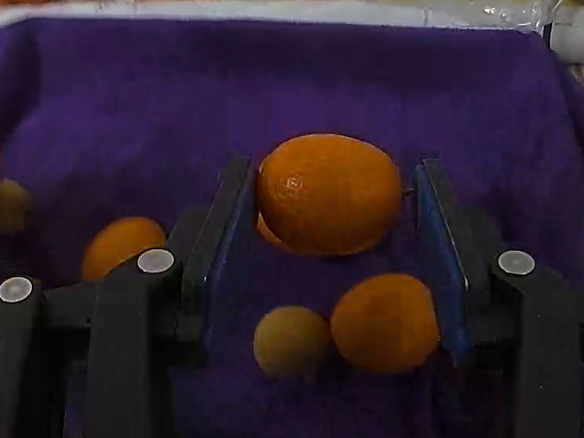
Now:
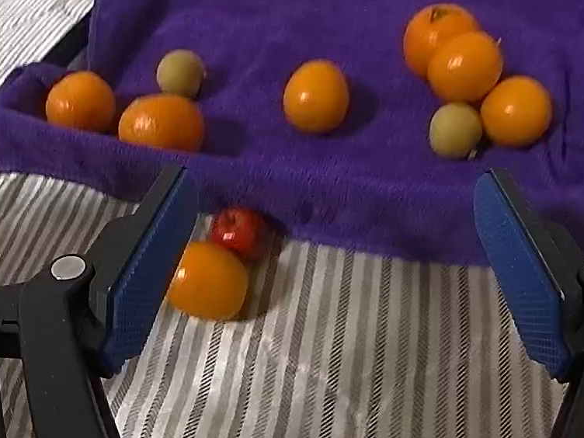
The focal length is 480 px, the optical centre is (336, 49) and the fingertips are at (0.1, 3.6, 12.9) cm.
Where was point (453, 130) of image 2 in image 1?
[292, 342]
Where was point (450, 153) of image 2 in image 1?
[283, 380]
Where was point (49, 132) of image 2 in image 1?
out of view
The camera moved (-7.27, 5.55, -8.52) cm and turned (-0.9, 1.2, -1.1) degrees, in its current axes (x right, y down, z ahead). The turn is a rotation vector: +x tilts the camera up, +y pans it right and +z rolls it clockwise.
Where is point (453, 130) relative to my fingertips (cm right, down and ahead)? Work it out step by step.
Match in image 1: (292, 342)
Lens distortion: too large to triangulate
Depth ≈ 21.1 cm
Right of the camera ≈ 5.3 cm
Down from the camera ≈ 3.7 cm
Offset = (right, down, depth) - fingertips = (5.3, 3.7, 21.1) - (0.1, 3.6, 12.9) = (5.2, 0.1, 8.2) cm
If I closed now, would that point be between the fingertips? no
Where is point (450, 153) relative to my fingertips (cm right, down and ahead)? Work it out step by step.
Match in image 1: (283, 380)
Lens distortion: too large to triangulate
Depth ≈ 21.3 cm
Right of the camera ≈ 5.2 cm
Down from the camera ≈ 4.8 cm
Offset = (right, down, depth) - fingertips = (5.2, 4.8, 21.3) - (0.1, 3.6, 12.9) = (5.1, 1.2, 8.4) cm
If I closed now, would that point be between the fingertips? no
